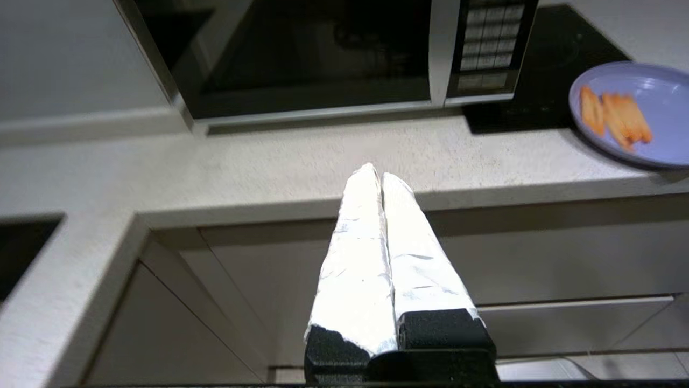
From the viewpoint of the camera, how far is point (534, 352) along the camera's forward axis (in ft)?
3.169

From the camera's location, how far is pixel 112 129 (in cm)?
59.8

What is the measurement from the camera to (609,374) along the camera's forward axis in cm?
95.9

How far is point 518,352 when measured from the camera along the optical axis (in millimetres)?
959

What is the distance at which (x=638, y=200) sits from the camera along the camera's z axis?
1.578 ft

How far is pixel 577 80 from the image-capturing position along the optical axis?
519 mm
